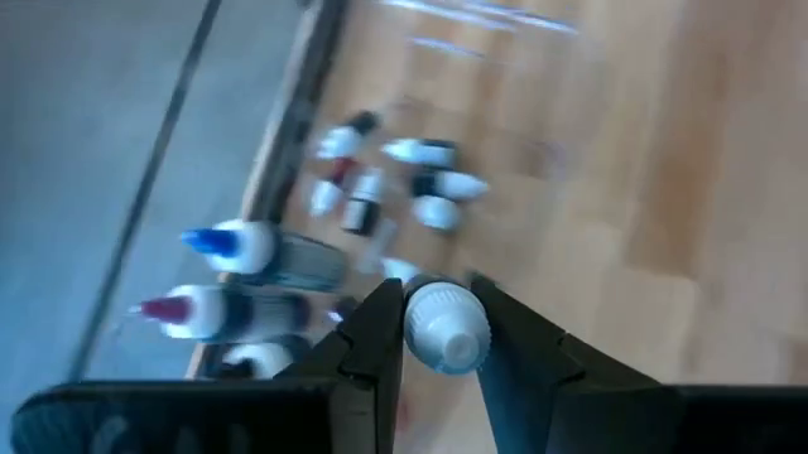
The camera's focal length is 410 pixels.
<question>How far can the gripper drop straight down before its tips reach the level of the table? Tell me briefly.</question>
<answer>The tips are 15.0 cm up.</answer>
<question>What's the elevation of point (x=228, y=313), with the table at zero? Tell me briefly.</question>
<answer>It's 8.3 cm up.</answer>
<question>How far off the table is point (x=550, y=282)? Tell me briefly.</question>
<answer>It's 0.0 cm up.</answer>
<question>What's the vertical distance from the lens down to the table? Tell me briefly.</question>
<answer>The camera is at 25.8 cm.</answer>
